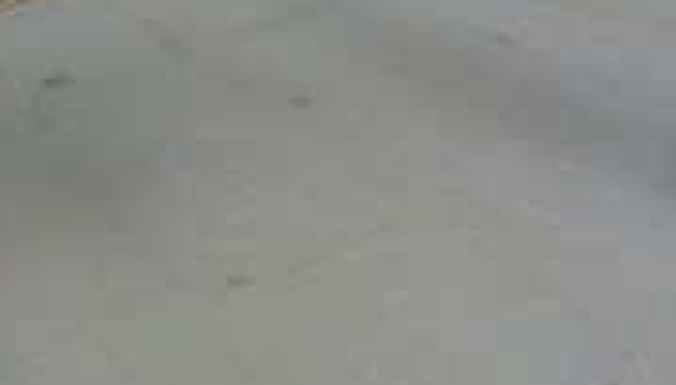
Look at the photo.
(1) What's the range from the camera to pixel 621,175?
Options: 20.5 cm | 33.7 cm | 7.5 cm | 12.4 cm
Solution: 33.7 cm
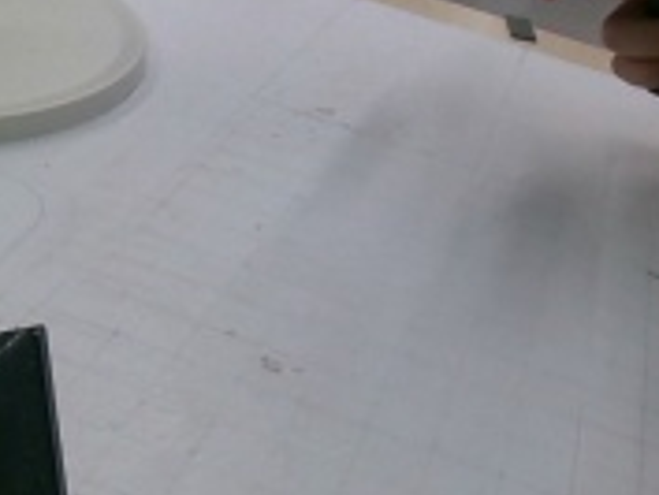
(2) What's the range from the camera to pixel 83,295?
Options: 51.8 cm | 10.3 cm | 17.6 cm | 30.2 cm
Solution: 30.2 cm
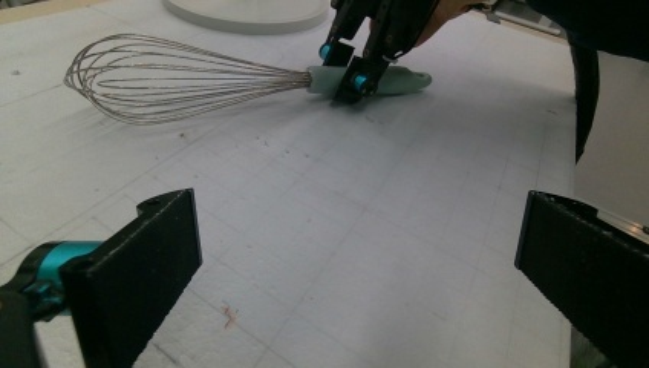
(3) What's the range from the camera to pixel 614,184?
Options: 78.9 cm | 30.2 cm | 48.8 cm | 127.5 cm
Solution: 127.5 cm
